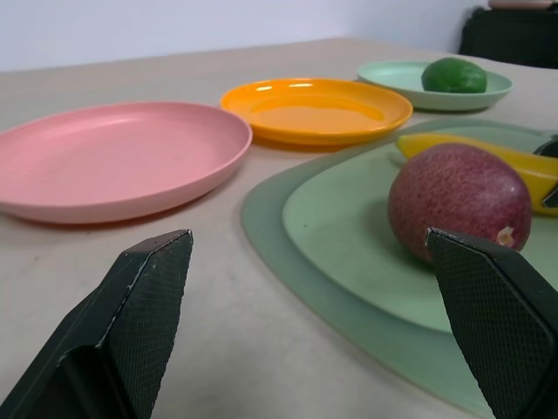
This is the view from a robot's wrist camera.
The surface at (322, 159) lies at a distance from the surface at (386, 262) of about 12.7 centimeters.
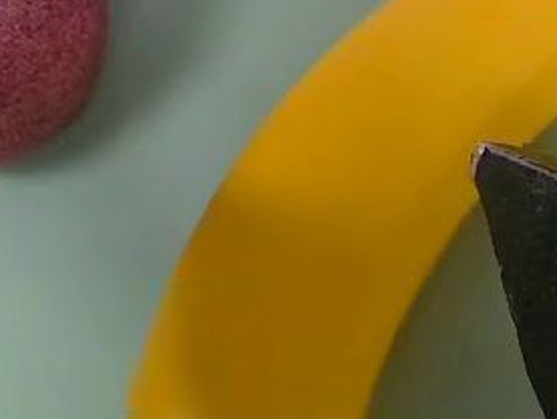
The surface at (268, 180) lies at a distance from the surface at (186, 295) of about 2.3 centimeters.
